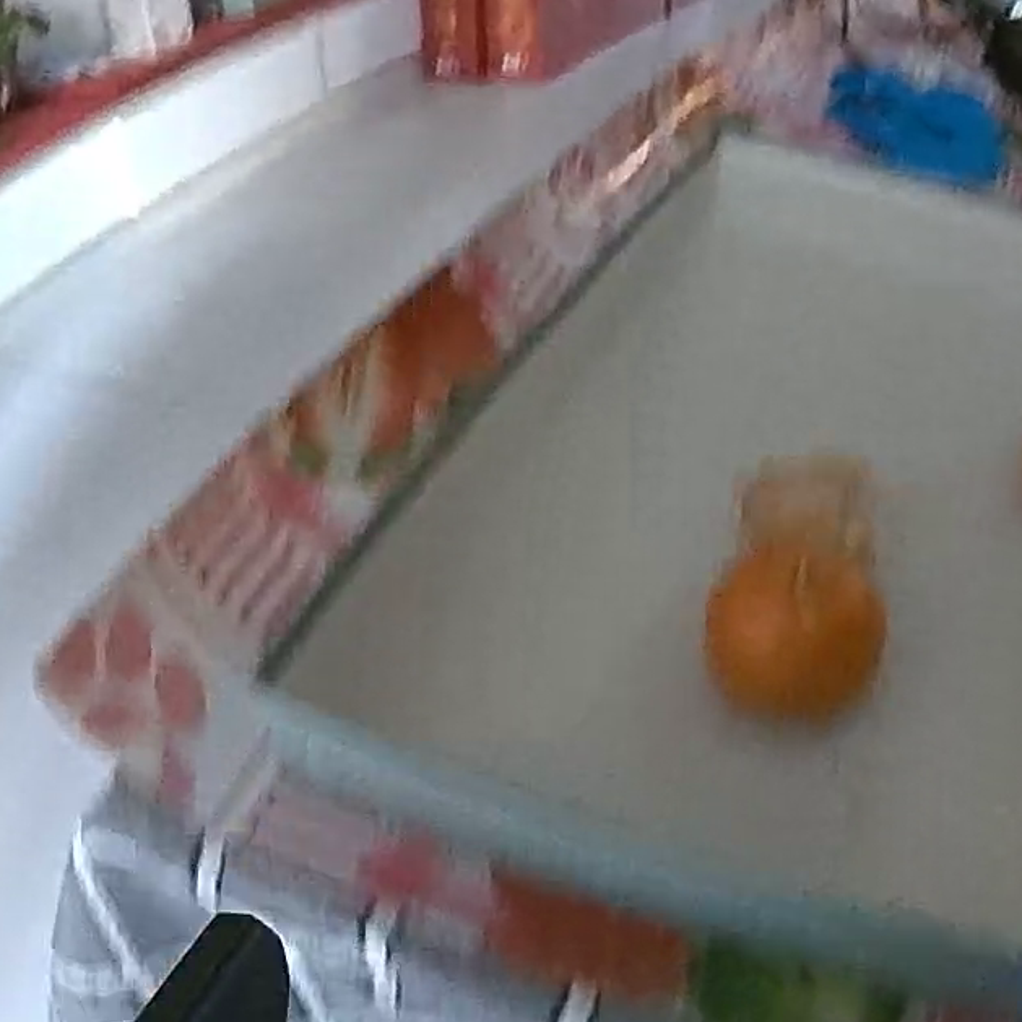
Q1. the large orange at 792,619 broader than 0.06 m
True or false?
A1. false

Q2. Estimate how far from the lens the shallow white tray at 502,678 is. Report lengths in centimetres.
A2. 21.1

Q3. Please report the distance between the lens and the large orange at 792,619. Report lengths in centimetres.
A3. 18.5

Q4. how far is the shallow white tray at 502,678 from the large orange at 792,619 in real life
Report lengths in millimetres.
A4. 64

